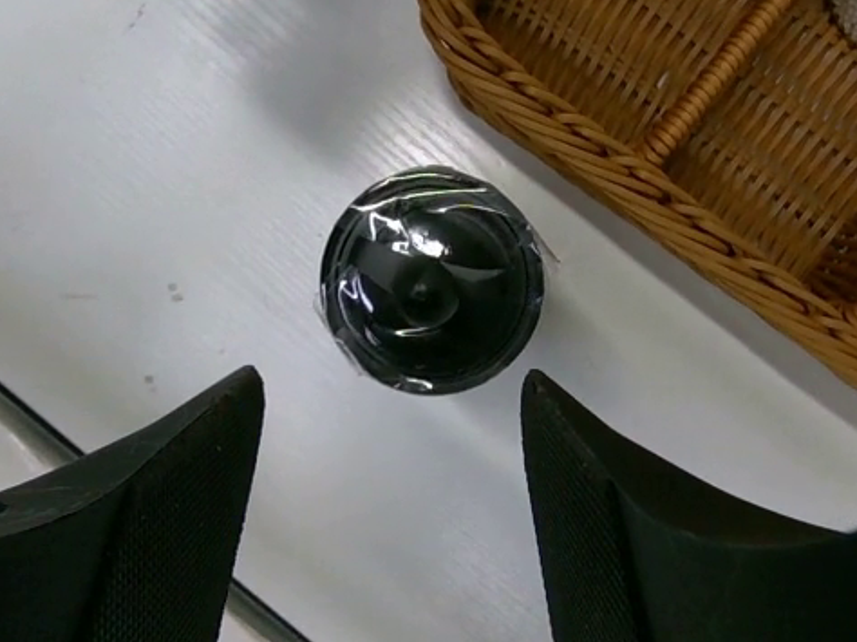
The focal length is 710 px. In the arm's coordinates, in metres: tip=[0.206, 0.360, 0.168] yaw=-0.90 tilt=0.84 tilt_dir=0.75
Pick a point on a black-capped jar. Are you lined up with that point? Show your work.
Black-capped jar: pixel (433, 281)
Spot straight below the gripper: (410, 361)
Offset right in the image ≈ 0.006 m
Offset up in the image ≈ 0.021 m
Image right, in the arm's axes = (cos(yaw), sin(yaw)) = (cos(-0.90), sin(-0.90)) = (0.622, -0.783)
Image up, in the arm's axes = (-sin(yaw), cos(yaw)) = (0.783, 0.622)
Move = offset right × image right + offset up × image up = 0.006 × (0.622, -0.783) + 0.021 × (0.783, 0.622) = (0.020, 0.008) m
Target = tip + move = (0.206, 0.360) + (0.020, 0.008) = (0.226, 0.368) m
Length of the move = √(0.020² + 0.008²) = 0.022 m
Lined up (within 0.02 m)? 0.022 ≥ 0.02, so no
